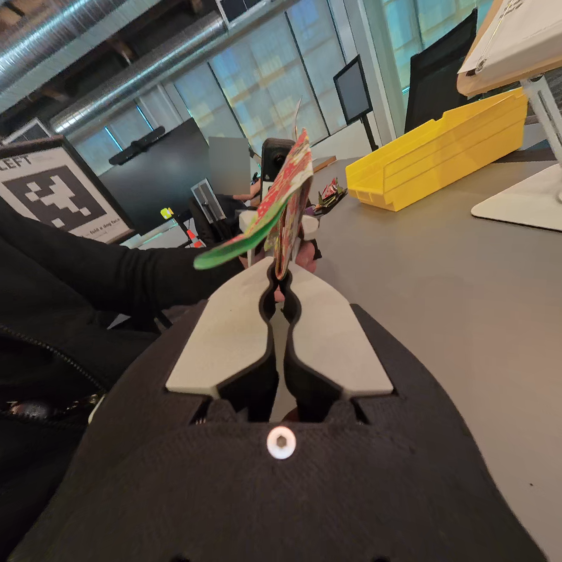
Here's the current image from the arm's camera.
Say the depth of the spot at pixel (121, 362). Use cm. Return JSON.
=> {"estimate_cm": 29.0}
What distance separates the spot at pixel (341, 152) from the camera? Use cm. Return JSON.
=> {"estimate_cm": 479.4}
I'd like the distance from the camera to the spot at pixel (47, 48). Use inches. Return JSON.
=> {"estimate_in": 92.5}
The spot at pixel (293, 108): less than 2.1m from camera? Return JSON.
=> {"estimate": false}
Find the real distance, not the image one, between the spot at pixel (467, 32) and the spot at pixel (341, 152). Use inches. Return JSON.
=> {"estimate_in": 167.9}
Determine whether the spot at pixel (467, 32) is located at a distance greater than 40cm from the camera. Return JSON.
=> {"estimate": true}
